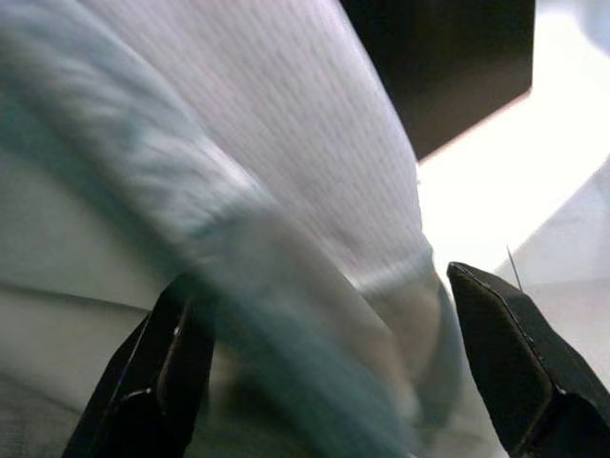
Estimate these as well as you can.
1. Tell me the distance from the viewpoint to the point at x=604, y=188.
37.5 in
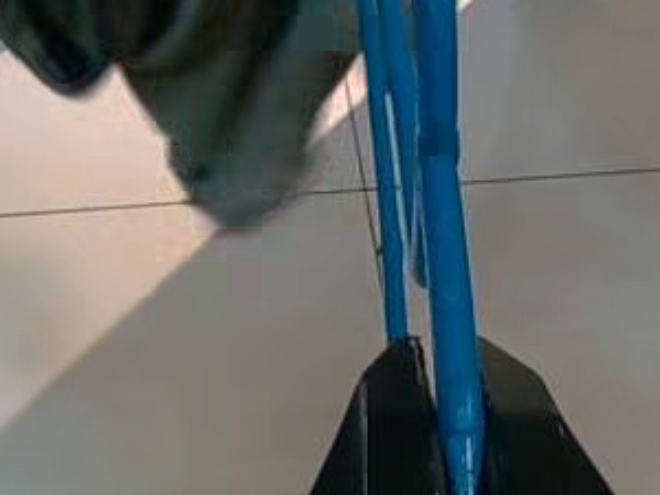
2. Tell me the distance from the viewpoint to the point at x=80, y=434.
36.5 in
